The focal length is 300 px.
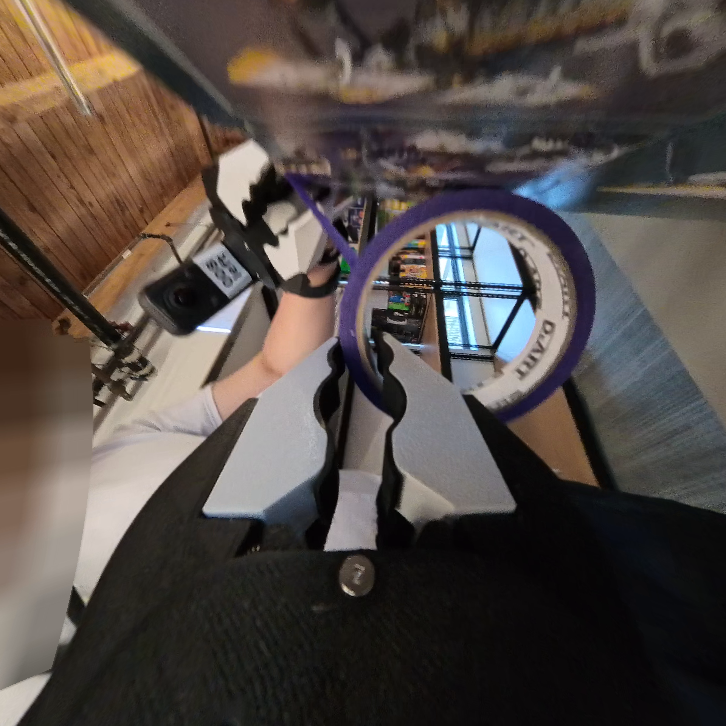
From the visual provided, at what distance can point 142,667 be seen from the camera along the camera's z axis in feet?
0.135

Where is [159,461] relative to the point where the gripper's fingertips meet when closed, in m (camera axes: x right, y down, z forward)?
(-0.247, 0.134, 0.219)

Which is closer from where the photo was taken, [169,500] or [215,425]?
[169,500]

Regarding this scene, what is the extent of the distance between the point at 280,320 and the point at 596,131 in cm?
34.0

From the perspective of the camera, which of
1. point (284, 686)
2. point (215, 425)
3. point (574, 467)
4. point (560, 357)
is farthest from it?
point (574, 467)

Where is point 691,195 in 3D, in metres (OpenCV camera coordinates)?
(0.101, -0.052, 0.094)

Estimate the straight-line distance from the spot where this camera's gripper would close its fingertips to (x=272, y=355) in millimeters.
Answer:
283

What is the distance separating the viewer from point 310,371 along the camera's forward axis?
0.349 feet

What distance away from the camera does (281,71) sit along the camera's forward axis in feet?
0.165

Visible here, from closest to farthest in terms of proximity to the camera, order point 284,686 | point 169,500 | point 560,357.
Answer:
point 284,686 < point 169,500 < point 560,357

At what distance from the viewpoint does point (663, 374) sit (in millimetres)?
1039

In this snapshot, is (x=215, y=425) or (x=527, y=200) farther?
(x=215, y=425)

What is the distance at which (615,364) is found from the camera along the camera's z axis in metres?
1.256

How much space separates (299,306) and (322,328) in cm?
4.1

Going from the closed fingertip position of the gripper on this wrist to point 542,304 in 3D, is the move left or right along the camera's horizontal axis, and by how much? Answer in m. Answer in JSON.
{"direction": "right", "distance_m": 0.077}

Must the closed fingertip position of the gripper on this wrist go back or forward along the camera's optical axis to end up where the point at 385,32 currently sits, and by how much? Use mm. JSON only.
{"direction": "back", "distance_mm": 110}

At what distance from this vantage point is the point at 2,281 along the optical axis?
2002 millimetres

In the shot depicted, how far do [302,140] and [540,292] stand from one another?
0.106m

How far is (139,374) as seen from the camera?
2129mm

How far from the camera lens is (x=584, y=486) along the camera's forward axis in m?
0.302

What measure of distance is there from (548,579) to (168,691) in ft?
0.193

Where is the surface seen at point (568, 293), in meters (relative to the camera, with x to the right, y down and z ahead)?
(0.077, -0.026, 0.114)

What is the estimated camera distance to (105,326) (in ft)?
6.751

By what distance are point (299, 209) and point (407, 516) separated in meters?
0.199

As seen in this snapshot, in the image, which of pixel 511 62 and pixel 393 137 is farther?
pixel 393 137

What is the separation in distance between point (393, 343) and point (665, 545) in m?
0.265

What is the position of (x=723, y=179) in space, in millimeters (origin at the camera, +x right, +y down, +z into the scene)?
(95, -49, 81)
